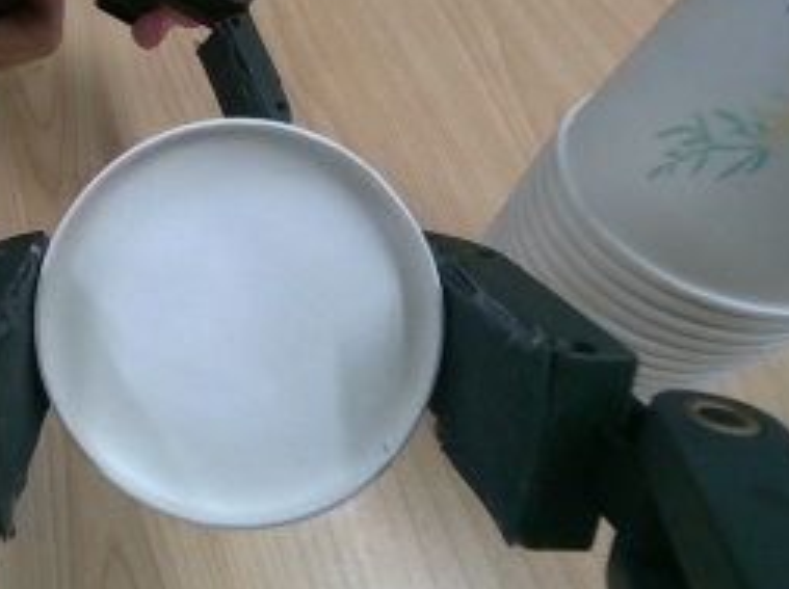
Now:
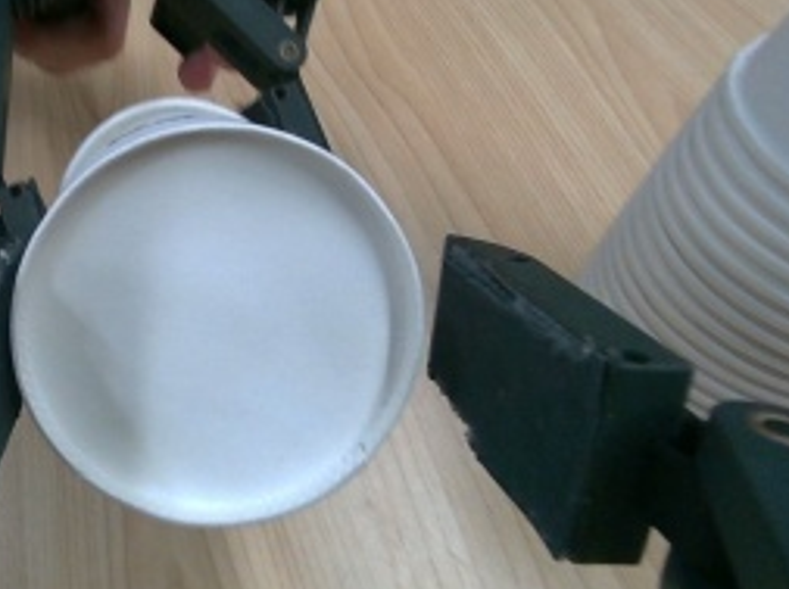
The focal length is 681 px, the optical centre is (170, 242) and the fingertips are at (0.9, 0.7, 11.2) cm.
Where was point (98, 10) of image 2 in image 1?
[37, 7]
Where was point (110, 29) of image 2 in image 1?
[50, 25]
